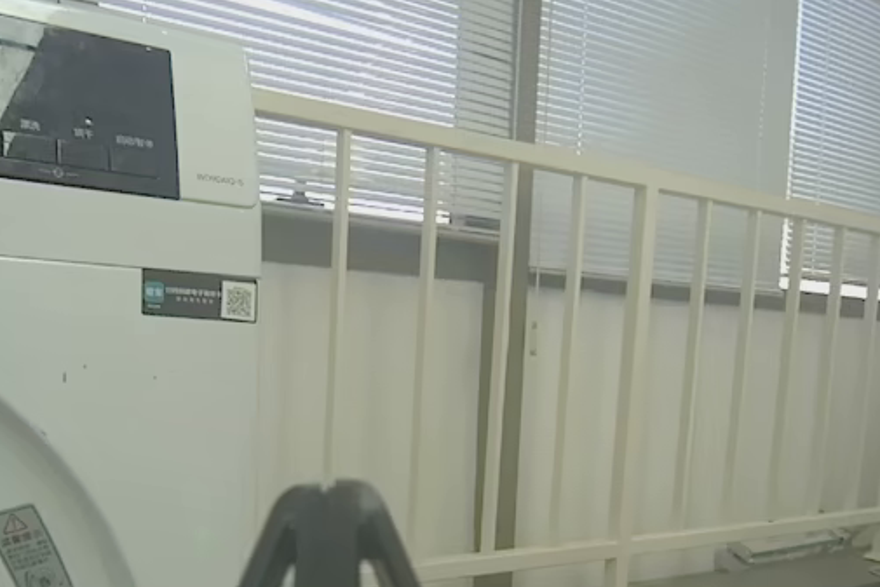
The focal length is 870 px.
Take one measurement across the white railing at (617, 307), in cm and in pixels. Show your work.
True span ≈ 79.4 cm
Endpoints: (567, 565), (645, 165)
Span in pixels = √((645 - 567)² + (565 - 165)²) = 408 px
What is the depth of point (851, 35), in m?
2.131
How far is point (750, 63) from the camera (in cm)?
195.6
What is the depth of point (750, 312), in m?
1.918
